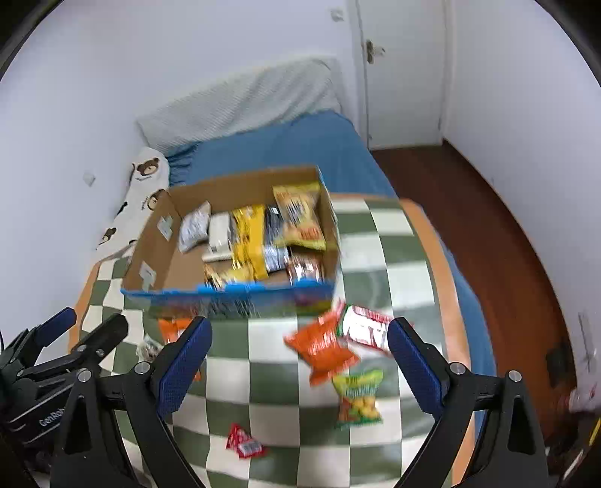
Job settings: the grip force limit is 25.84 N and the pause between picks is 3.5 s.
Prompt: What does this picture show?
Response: A robot's black and blue grippers reach toward a table with a checkered cloth, where packaged items lie in and around an open box, with a bed and a white door behind.

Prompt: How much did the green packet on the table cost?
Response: The photo doesn't show what the green packet cost, so I can't tell.

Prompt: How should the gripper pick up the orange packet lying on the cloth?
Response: Close on it gently and lift it slowly, so the soft wrapper doesn't burst and the contents aren't crushed.

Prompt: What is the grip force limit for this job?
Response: The grip force limit is 25.84 N.

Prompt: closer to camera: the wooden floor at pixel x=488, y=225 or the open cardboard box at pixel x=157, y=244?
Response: The open cardboard box

